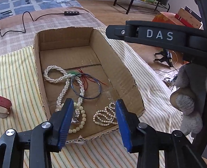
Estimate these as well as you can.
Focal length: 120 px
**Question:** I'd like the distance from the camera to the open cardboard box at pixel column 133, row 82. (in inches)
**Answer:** 9.8

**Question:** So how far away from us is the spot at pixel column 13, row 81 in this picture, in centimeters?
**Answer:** 22.3

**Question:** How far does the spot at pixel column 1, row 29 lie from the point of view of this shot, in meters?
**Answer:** 0.301

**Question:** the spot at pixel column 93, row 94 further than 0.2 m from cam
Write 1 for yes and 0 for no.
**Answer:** 1

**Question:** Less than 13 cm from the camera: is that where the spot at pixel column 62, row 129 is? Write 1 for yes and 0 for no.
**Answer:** 1

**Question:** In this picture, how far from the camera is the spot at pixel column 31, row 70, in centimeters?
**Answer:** 25.5

